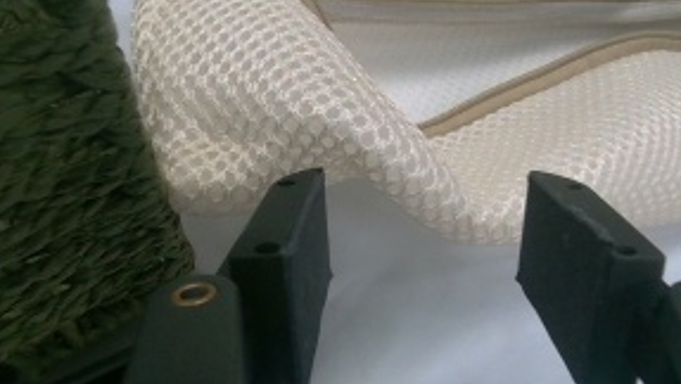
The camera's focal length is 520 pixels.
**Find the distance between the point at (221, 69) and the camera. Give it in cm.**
Maybe 10.9 centimeters.

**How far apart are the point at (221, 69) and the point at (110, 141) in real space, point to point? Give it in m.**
Around 0.032 meters.

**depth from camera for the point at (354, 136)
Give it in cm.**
I'd say 10.0 centimeters.

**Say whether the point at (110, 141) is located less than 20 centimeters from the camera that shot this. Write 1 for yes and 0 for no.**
1

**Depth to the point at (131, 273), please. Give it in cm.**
Looks like 10.8 centimeters.

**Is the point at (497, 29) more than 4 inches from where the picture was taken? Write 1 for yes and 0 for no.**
1

